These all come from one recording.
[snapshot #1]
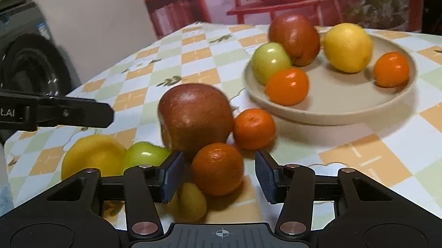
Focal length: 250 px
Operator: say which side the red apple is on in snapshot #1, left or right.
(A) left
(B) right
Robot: (B) right
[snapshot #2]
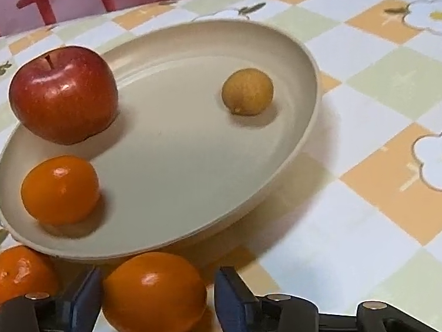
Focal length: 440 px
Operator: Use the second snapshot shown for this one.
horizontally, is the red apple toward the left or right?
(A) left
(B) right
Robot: (A) left
